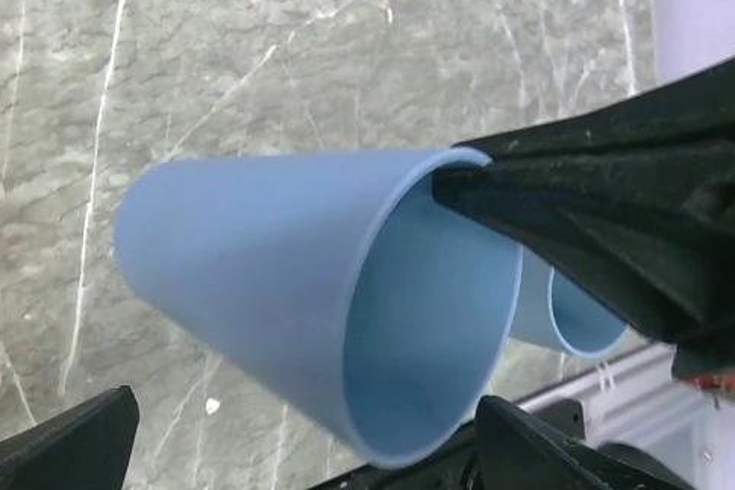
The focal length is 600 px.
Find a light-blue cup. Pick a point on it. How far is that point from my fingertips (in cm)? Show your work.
Where the fingertips would meet: pixel (303, 406), depth: about 14.9 cm
Light-blue cup: pixel (284, 302), depth: about 14.5 cm
Forward = object depth - fingertip depth = 14.5 - 14.9 = -0.4 cm
Right of the fingertips: about -0.4 cm
Down from the fingertips: about -2.6 cm
Straight-line distance = sqrt(forward^2 + right^2 + down^2) = sqrt((-0.4)^2 + (-0.4)^2 + (-2.6)^2) = 2.7 cm
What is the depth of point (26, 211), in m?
0.289
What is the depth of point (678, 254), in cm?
14.0
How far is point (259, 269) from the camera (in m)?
0.153
